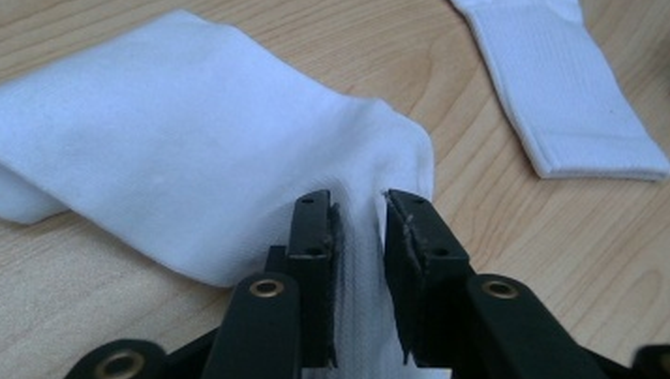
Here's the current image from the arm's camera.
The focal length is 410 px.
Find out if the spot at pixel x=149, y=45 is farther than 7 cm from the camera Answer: Yes.
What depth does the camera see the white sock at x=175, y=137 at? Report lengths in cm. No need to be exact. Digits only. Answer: 11
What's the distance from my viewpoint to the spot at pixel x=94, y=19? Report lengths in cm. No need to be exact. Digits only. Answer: 15
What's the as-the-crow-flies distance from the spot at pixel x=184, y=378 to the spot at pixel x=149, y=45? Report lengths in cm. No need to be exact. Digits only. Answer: 11
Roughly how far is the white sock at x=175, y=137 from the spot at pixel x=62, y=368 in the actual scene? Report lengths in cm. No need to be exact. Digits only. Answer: 6
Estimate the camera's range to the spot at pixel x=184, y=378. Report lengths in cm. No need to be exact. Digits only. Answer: 6
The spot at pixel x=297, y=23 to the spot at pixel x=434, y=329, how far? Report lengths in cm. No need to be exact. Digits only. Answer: 14
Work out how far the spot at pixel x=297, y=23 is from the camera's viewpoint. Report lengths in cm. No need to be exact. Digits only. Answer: 18
